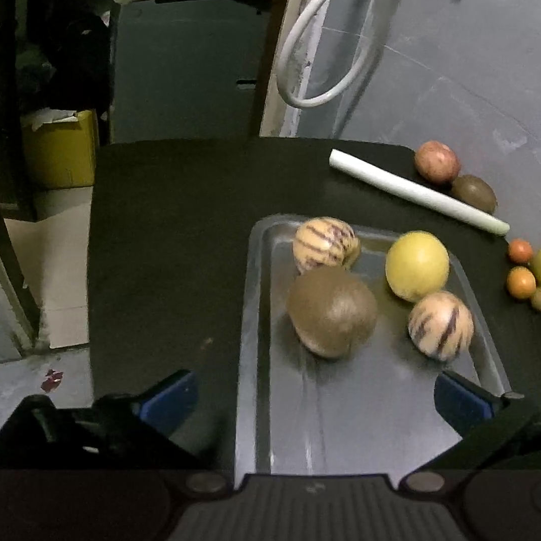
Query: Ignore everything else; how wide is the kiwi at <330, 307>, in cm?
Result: 5.6 cm.
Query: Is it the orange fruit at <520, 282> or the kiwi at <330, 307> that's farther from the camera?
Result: The orange fruit.
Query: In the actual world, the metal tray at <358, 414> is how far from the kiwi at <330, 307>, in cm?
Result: 7.4 cm.
